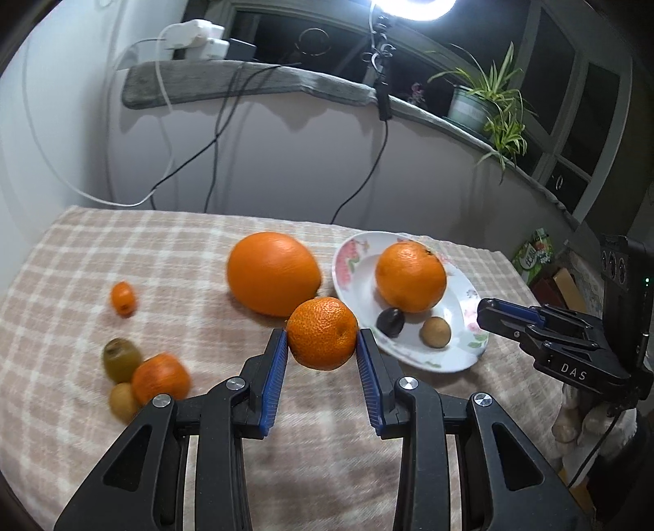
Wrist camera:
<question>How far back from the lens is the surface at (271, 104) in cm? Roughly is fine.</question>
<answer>Roughly 33 centimeters.</answer>
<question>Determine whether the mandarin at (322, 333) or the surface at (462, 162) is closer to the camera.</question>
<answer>The mandarin at (322, 333), by the look of it.</answer>
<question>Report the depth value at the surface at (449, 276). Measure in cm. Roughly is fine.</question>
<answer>It's about 28 centimeters away.</answer>
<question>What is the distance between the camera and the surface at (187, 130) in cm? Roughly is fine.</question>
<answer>About 33 centimeters from the camera.</answer>
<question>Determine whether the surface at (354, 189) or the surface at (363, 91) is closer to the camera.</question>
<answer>The surface at (363, 91), it seems.</answer>
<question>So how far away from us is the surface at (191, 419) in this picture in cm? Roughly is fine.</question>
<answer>I'd say 6 centimeters.</answer>
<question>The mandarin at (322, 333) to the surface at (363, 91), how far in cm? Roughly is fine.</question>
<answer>Looks like 40 centimeters.</answer>
